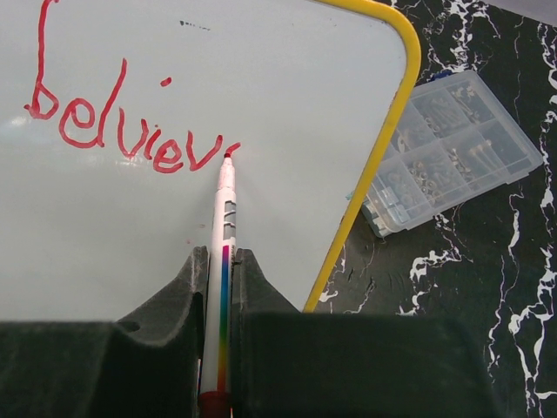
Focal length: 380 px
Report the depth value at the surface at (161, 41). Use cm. Around 17.3 centimeters.
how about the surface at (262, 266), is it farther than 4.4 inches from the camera yes
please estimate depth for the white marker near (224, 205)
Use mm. The white marker near (224, 205) sits about 162 millimeters away.
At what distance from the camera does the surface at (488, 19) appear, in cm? Around 56.6 centimeters.
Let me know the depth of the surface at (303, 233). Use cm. 20.6 centimeters, roughly.
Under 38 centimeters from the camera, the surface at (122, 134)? yes
